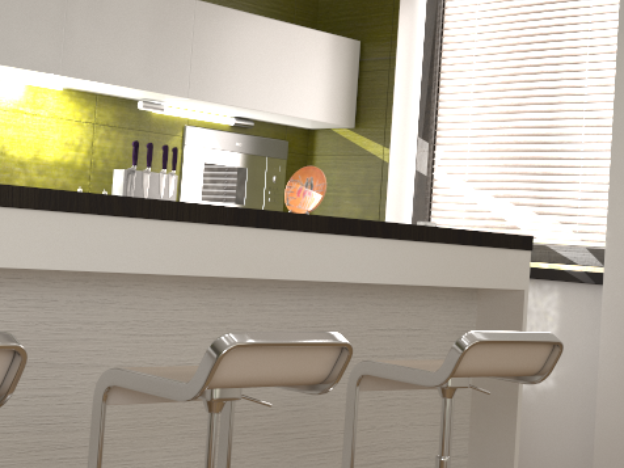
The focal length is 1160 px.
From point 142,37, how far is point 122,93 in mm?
306

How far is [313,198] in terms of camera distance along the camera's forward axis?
4.08m

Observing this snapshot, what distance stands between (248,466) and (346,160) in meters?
2.46

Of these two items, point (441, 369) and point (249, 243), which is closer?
point (441, 369)

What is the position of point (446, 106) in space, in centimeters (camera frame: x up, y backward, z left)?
(61, -559, -65)

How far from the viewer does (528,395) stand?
195 inches

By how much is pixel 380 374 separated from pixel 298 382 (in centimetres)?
60

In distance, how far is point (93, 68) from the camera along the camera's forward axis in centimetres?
462

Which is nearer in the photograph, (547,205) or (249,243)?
(249,243)

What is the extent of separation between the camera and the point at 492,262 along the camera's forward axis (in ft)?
13.4

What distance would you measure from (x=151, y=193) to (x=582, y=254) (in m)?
1.87

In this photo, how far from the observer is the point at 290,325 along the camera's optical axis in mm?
3677

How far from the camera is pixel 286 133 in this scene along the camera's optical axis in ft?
19.2

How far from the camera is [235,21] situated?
513 centimetres

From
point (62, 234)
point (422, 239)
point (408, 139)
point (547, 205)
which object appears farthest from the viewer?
point (408, 139)

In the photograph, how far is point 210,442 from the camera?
104 inches

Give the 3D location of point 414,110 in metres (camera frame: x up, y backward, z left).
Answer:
(0.60, -5.69, -0.50)

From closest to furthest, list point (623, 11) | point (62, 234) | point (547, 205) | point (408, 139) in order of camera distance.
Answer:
1. point (62, 234)
2. point (623, 11)
3. point (547, 205)
4. point (408, 139)

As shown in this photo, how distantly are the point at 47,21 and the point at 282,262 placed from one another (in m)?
1.71

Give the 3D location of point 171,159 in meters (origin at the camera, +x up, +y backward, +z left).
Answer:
(0.35, -5.34, 0.65)

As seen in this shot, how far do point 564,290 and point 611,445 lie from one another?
2.18 ft

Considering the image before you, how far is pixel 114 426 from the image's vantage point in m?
3.22

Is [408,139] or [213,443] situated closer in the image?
[213,443]
